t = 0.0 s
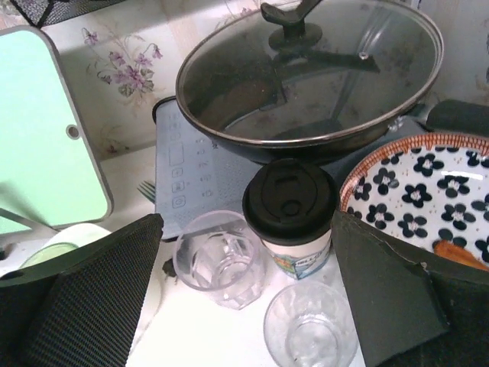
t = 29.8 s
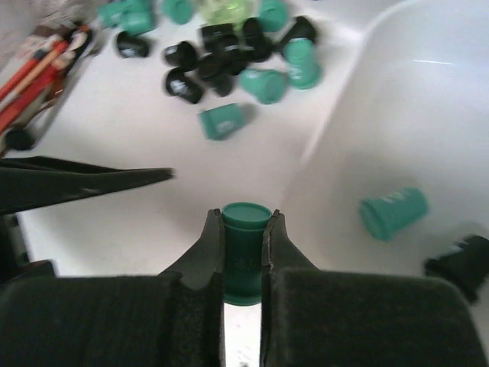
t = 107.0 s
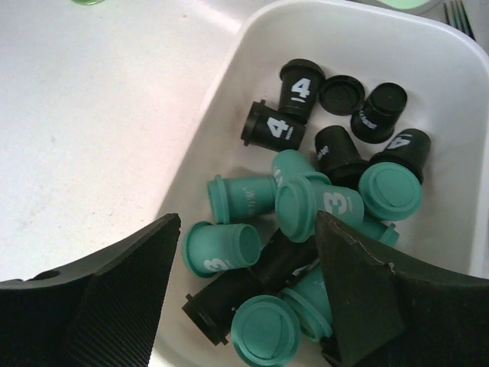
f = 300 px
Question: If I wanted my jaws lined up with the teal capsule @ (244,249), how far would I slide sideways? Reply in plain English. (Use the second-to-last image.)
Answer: Approximately 0.2 inches to the right.

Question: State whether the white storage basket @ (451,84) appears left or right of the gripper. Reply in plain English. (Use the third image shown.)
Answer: My answer: right.

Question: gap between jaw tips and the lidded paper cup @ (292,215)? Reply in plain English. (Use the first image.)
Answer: 4.2 inches, roughly.

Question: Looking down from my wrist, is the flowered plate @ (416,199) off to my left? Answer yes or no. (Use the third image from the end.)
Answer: no

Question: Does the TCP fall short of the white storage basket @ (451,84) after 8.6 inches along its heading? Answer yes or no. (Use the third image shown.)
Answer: no

